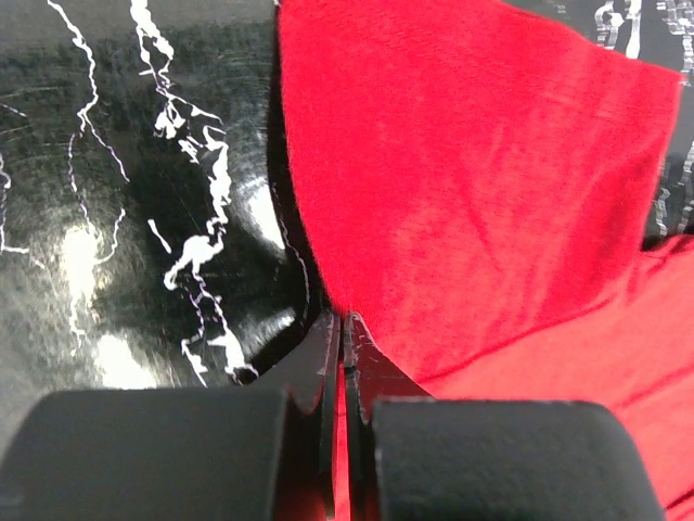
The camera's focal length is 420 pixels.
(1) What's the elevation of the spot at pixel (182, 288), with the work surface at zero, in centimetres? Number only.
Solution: 0.0
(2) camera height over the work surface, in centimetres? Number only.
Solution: 13.9
